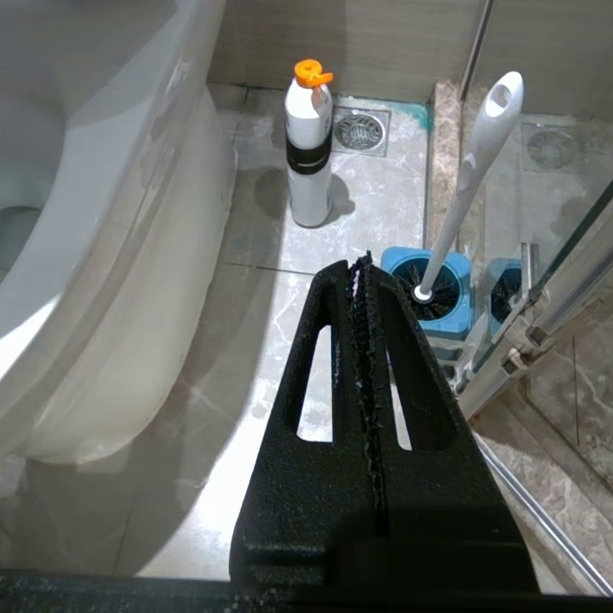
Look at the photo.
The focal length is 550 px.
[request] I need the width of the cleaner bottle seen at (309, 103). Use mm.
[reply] 57 millimeters
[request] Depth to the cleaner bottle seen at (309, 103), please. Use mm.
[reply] 621 millimeters
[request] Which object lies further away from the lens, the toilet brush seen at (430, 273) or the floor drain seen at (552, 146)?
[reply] The toilet brush
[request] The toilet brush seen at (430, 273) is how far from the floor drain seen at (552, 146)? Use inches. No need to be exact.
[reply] 7 inches
